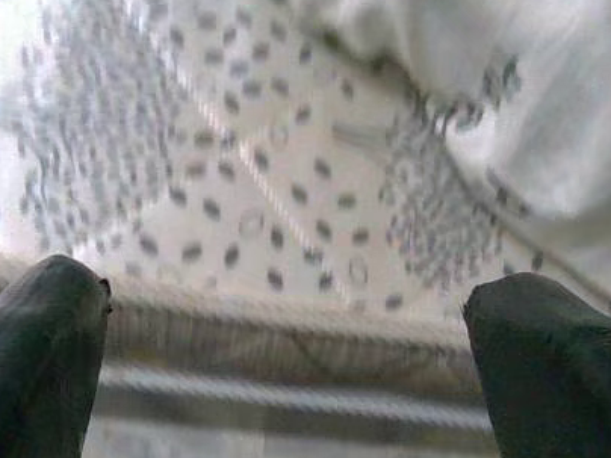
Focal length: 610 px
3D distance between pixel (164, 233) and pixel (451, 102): 14 cm.
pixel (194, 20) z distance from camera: 28 cm.
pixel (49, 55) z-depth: 26 cm.
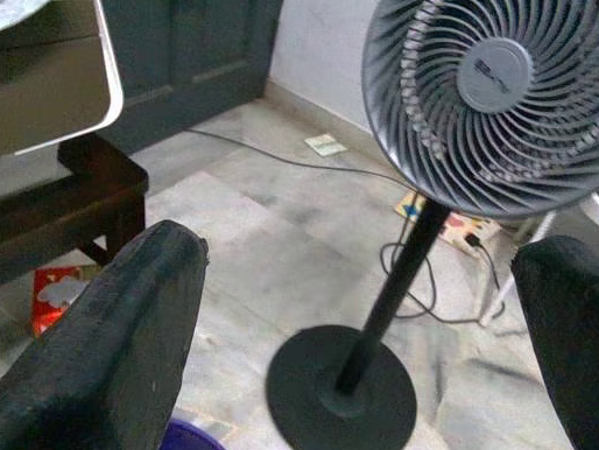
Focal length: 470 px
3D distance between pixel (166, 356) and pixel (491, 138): 42 cm.
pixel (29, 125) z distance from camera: 43 cm.
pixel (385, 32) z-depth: 44 cm.
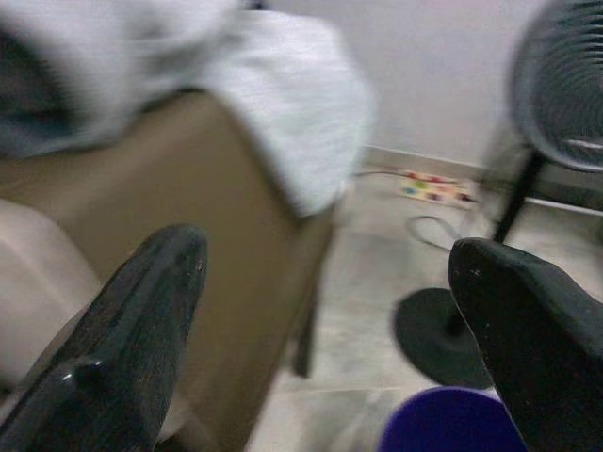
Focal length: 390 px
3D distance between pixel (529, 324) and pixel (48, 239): 15 cm.
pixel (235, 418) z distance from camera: 25 cm.
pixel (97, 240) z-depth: 15 cm.
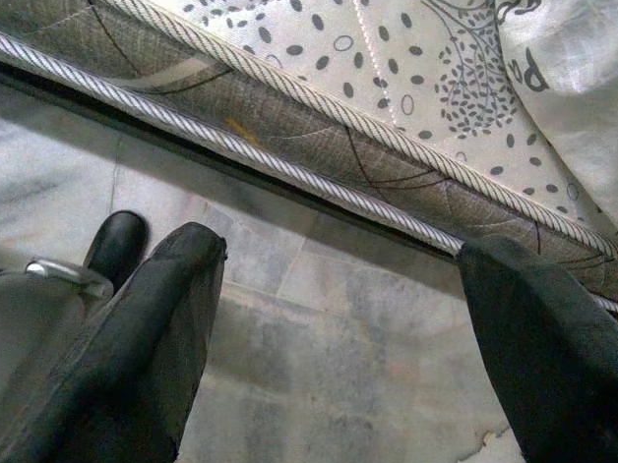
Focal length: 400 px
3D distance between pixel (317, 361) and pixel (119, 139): 47 cm.
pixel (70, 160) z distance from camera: 56 cm.
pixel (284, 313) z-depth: 66 cm.
